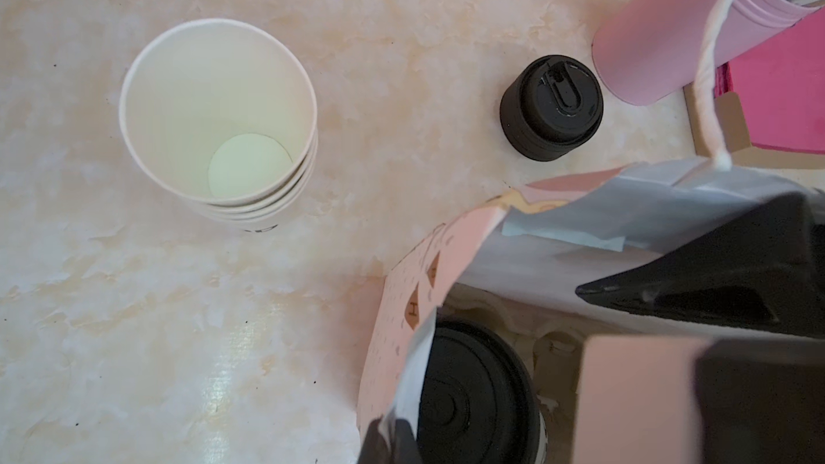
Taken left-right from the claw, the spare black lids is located 15.0 cm right.
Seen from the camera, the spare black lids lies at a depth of 35.9 cm.
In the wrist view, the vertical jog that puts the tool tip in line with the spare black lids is 0.7 cm up.
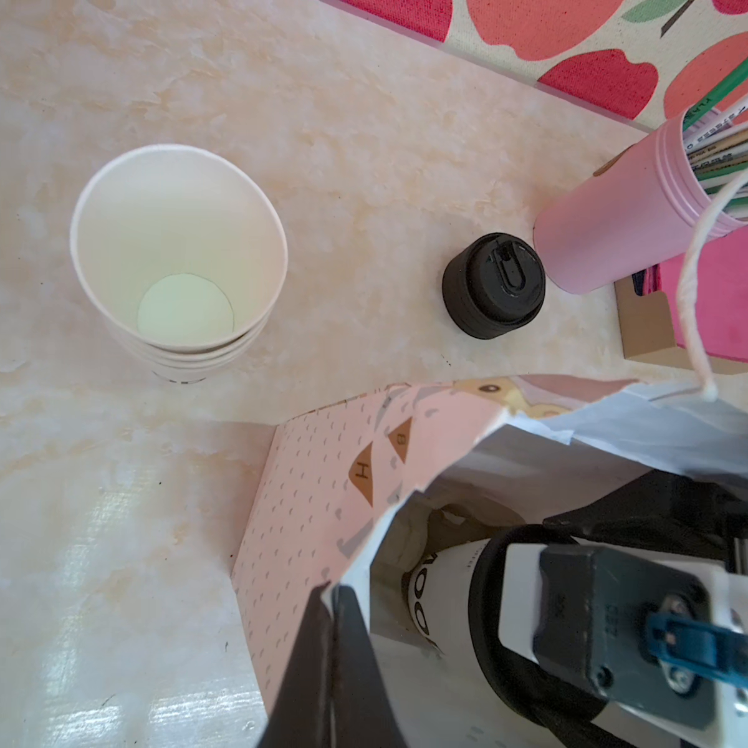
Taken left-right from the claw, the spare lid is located 14.5 cm right.
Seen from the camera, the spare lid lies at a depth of 37.6 cm.
